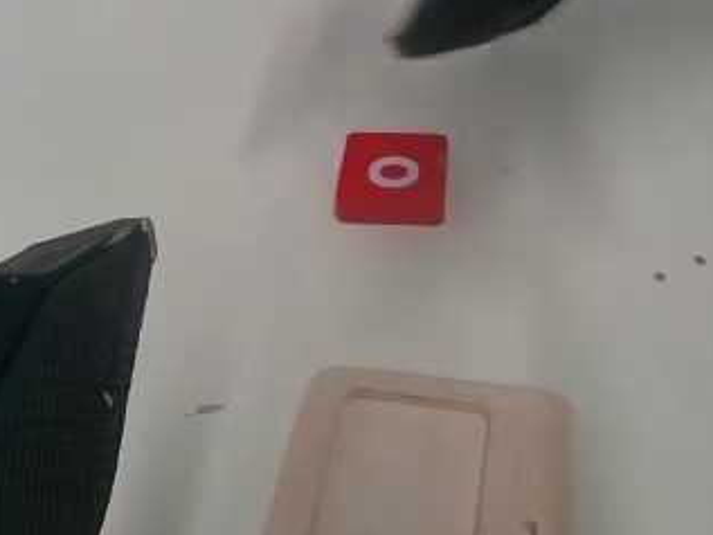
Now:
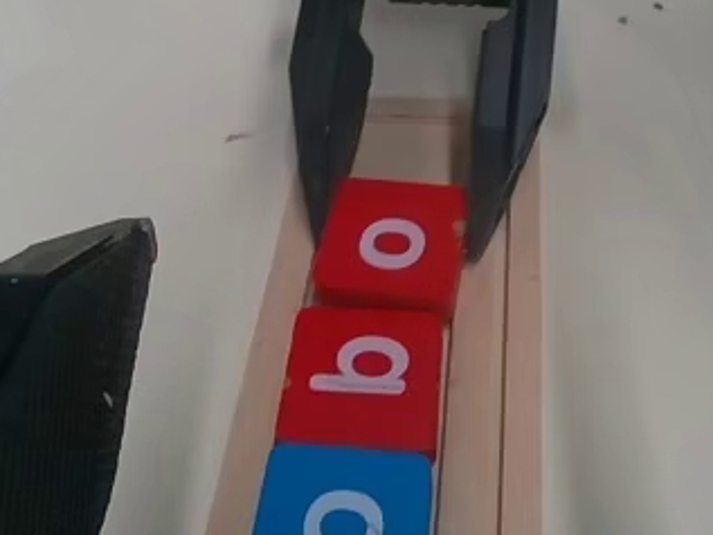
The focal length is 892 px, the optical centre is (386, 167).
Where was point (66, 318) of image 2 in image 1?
on the gripper
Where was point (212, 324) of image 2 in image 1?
out of view
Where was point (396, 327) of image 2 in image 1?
moved
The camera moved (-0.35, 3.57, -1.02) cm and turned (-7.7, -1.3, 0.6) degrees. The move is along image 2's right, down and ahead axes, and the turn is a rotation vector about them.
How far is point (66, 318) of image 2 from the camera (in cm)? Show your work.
Match in image 1: it moves with the camera, so can't triangulate
Estimated depth ~ 7.7 cm
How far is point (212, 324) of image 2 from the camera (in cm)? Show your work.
Match in image 1: out of view, so can't triangulate
Estimated depth ~ 20.4 cm
